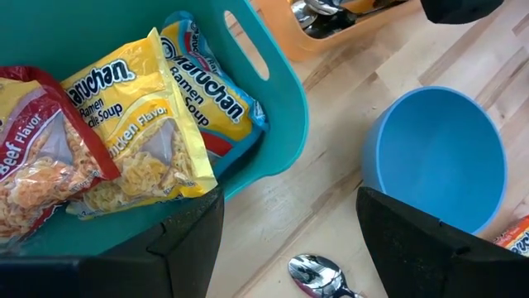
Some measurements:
**Question:** How far laterally do the gripper fingers have to travel to be aligned with the red ramen packet near (55, 161), in cm?
**Answer:** Looks like 16.1 centimetres to the left.

**Question:** left/right + up/down from the gripper axis to the snack bag near (124, 93)
(in cm)
**Answer:** The move is 11.0 centimetres to the left and 3.0 centimetres up.

**Question:** Quick sanity check: is the metal spoon near (318, 276) closer than 52 centimetres to the end effector tips? (Y/N)
**Answer:** Y.

**Question:** The teal bin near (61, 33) — how far ahead of the fingertips along the approach axis, in cm?
**Answer:** The teal bin: 11.4 centimetres.

